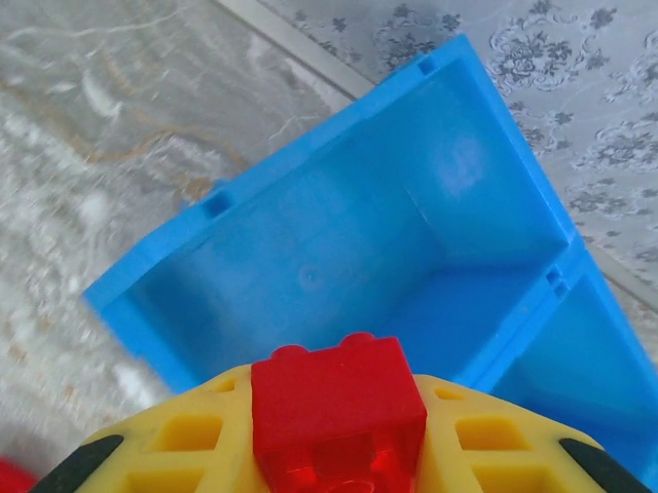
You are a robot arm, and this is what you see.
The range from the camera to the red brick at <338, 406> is 3 in.
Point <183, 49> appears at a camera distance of 11 in.
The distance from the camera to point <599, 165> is 13 in.
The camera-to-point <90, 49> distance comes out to 10 in.
